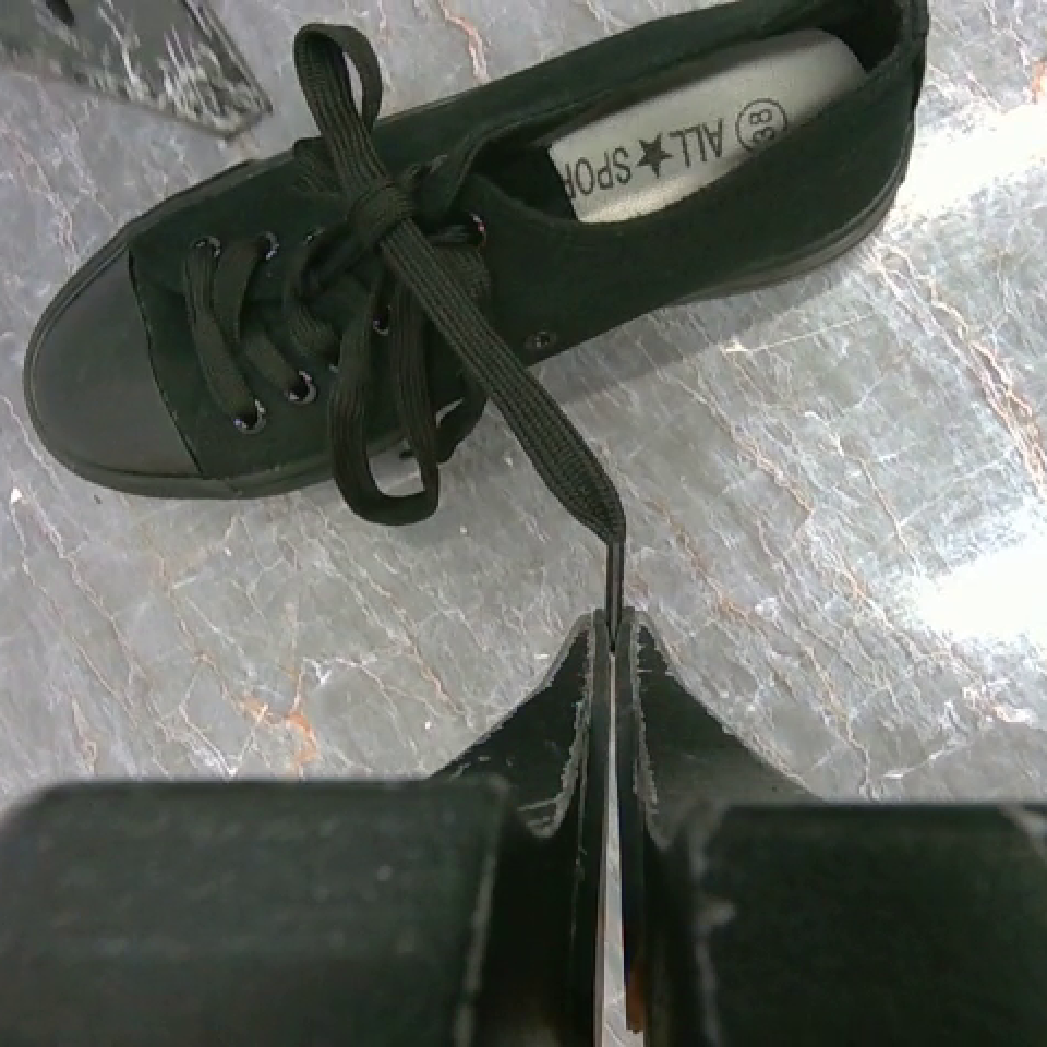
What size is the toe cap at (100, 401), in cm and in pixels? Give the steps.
True span ≈ 5.3 cm
Edge pixels: (66, 294), (126, 481)
Span in the image = √((126 - 66)² + (481 - 294)²) = 196 px
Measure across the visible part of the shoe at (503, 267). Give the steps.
True span ≈ 19.8 cm
Edge pixels: (83, 267), (812, 267)
Span in the image = 812 - 83 = 729 px
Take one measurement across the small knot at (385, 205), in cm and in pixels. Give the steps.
True span ≈ 1.3 cm
Edge pixels: (357, 228), (405, 190)
Span in the image = √((405 - 357)² + (228 - 190)²) = 61 px
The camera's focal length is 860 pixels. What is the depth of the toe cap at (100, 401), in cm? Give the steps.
Distance from the camera = focal length × true span / span in the image = 860 × 5.3 / 196 = 23.3 cm
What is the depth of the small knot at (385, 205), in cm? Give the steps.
Distance from the camera = focal length × true span / span in the image = 860 × 1.3 / 61 = 18.3 cm
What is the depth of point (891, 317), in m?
0.230
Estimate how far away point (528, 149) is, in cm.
21.0
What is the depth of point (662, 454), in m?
0.246
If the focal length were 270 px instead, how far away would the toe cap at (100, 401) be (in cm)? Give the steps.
Distance from the camera = focal length × true span / span in the image = 270 × 5.3 / 196 = 7.3 cm
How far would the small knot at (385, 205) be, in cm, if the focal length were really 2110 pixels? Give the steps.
Distance from the camera = focal length × true span / span in the image = 2110 × 1.3 / 61 = 45.0 cm
